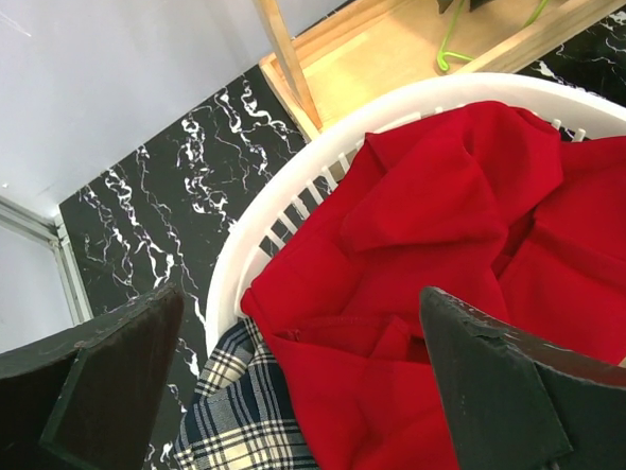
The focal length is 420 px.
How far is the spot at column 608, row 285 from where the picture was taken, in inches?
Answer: Looks like 10.7 inches.
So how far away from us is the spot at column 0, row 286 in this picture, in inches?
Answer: About 21.9 inches.
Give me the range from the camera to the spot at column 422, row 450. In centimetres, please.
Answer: Somewhere near 26.3 centimetres.
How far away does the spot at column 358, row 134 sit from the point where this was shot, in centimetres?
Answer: Approximately 42.5 centimetres.
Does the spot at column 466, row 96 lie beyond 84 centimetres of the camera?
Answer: No.
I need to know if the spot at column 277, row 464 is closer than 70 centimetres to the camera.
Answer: Yes.
